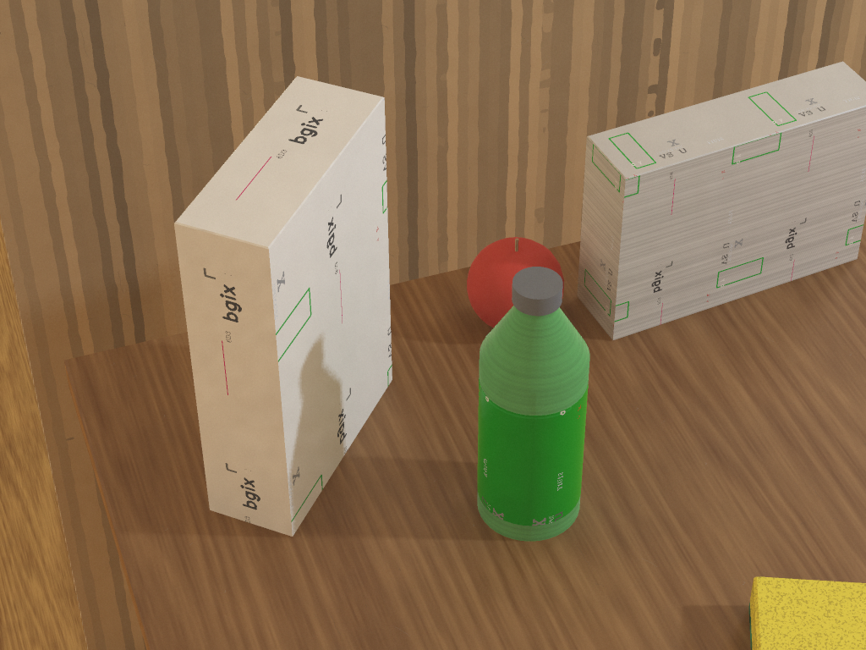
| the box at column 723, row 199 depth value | 132 centimetres. |
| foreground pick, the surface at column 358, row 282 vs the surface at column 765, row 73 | The surface at column 358, row 282. |
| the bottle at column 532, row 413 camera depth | 114 centimetres. |
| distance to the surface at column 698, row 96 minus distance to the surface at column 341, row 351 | 57 centimetres. |
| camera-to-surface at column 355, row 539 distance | 122 centimetres. |
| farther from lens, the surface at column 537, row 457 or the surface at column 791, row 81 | The surface at column 791, row 81. |
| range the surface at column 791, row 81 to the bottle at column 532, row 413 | 36 centimetres. |
